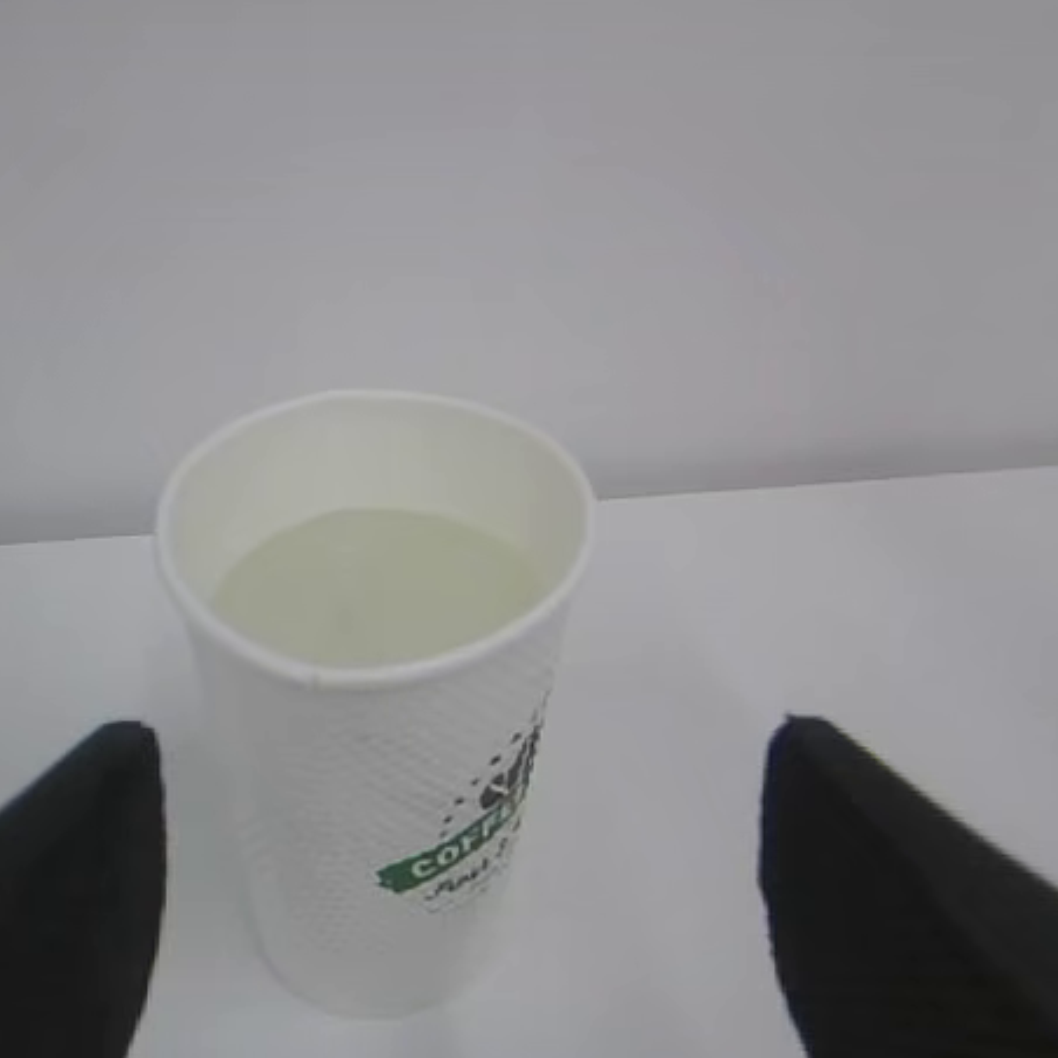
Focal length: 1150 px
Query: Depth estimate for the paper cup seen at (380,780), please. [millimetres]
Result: About 194 millimetres.
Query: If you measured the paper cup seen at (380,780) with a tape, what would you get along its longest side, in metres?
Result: About 0.128 metres.
